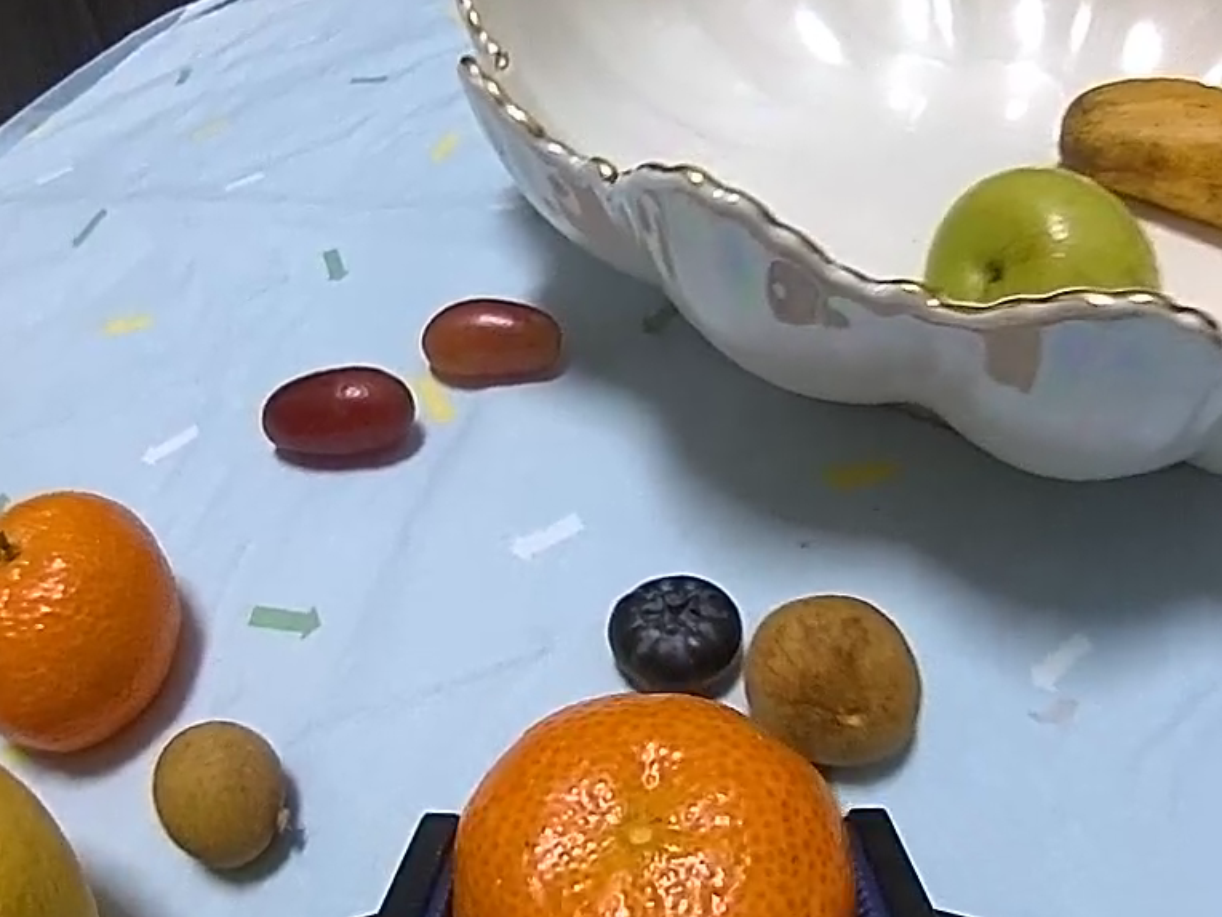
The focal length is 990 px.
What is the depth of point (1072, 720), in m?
0.156
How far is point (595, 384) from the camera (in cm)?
21.2
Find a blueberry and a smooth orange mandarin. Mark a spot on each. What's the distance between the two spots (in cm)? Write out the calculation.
Blueberry: at (677, 634), depth: about 16.0 cm
Smooth orange mandarin: at (650, 872), depth: about 9.4 cm
Difference in the image plane: about 2.0 cm
Depth difference = 16.0 - 9.4 = 6.6 cm
Total distance = sqrt(difference in the image plane^2 + depth difference^2) = sqrt(2.0^2 + 6.6^2) = 6.9 cm
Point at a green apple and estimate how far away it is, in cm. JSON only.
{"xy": [1032, 229], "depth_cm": 16.1}
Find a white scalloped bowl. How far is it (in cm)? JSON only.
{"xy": [747, 92], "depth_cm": 27.5}
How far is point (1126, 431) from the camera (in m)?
0.134
